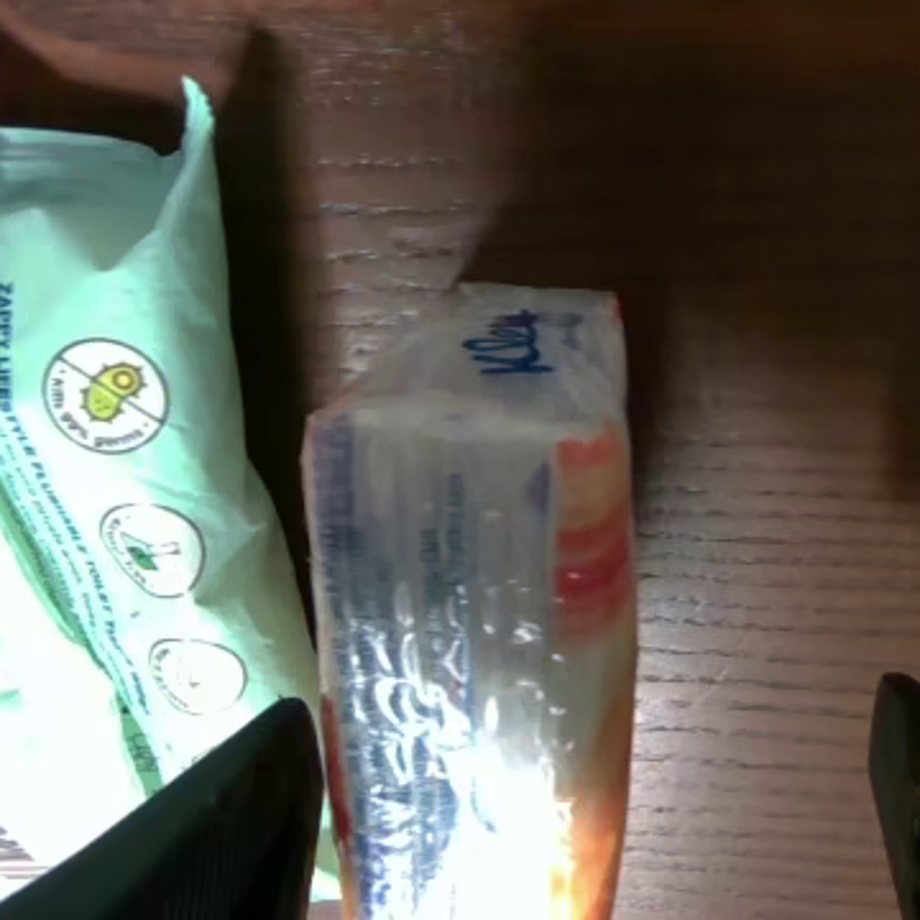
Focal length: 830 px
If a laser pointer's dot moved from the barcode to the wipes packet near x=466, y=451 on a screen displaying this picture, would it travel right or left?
right

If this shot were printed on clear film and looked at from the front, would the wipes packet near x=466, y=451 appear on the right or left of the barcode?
right

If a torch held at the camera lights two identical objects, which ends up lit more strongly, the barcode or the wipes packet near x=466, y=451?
the wipes packet

